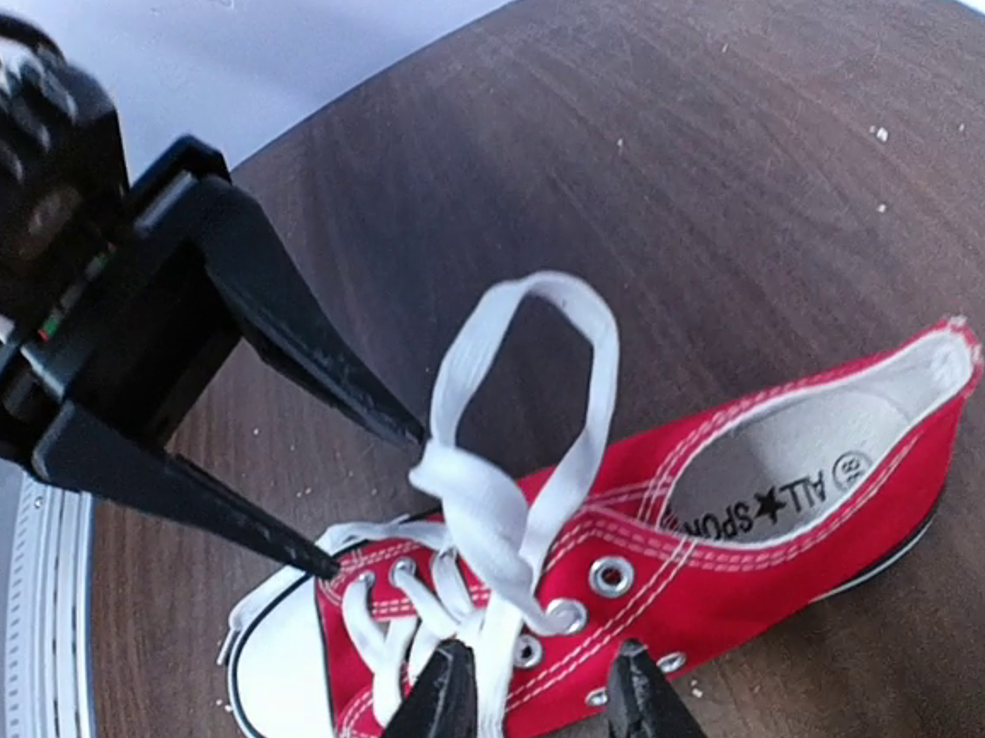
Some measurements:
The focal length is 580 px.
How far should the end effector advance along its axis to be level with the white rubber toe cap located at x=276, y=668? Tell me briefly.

Around 4.0cm forward.

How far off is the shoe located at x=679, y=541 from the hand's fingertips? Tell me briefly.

Around 4.3cm to the shoe located at x=679, y=541.

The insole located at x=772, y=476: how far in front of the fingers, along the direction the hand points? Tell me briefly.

Looks like 7.4cm.

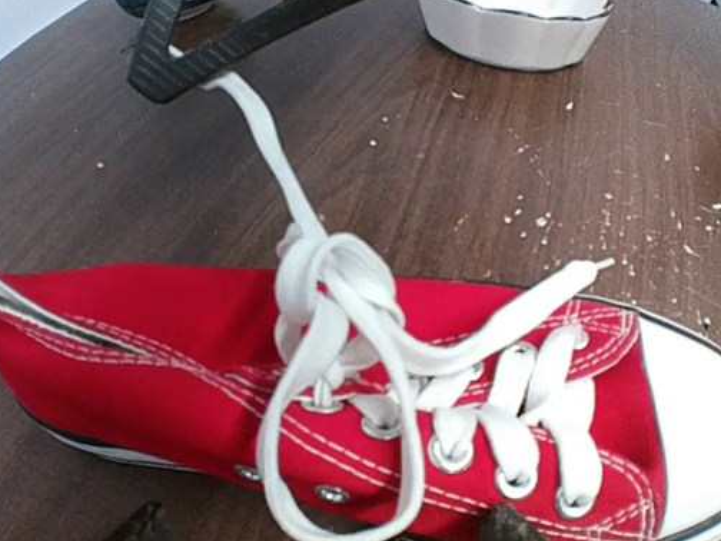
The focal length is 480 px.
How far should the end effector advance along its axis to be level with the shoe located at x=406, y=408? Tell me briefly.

Around 1.4cm forward.

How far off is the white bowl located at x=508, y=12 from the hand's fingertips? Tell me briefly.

Around 26.5cm to the white bowl located at x=508, y=12.

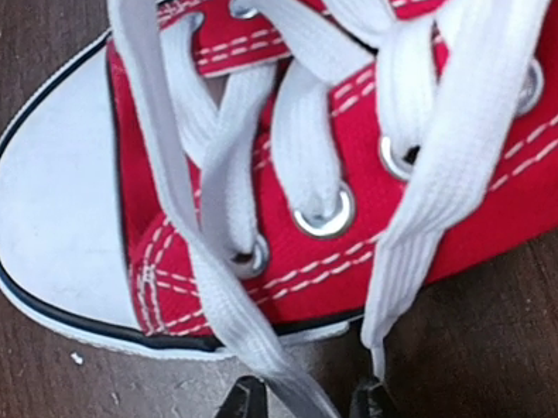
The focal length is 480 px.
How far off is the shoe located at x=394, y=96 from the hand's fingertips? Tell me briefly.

Around 6.8cm to the shoe located at x=394, y=96.

